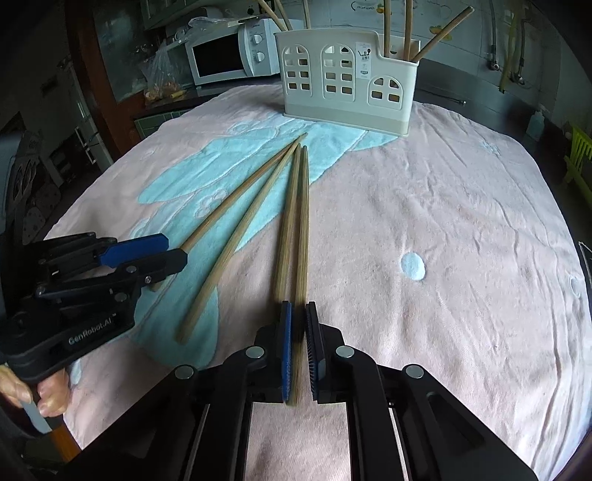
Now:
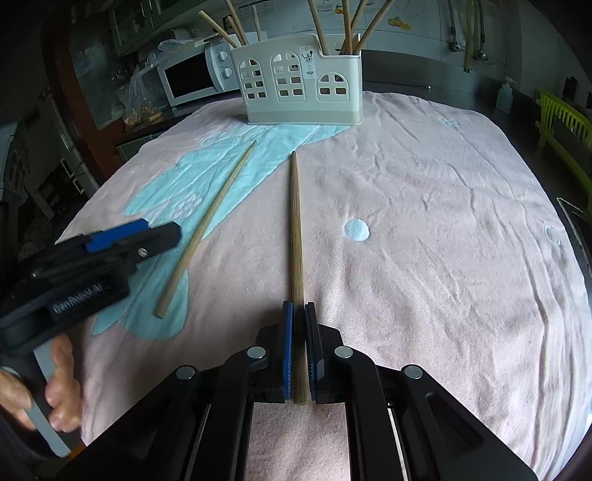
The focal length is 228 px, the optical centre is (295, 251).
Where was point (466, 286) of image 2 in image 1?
[504, 338]
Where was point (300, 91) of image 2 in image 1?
[349, 90]
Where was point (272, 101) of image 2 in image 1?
[316, 96]
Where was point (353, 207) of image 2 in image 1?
[410, 238]
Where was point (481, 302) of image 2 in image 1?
[514, 355]
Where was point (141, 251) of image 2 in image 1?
moved
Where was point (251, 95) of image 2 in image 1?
[292, 85]
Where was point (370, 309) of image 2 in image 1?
[424, 359]
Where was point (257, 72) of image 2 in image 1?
[304, 61]
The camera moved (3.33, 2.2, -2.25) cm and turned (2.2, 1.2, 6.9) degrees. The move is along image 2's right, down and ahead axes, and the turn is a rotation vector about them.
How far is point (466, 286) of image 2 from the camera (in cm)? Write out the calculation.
Same point in image 1: (504, 338)
Lens distortion: too large to triangulate
Depth by eye ≈ 11.9 cm
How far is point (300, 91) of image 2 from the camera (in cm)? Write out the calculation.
Same point in image 1: (349, 90)
Lens distortion: too large to triangulate
Depth by eye ≈ 26.7 cm
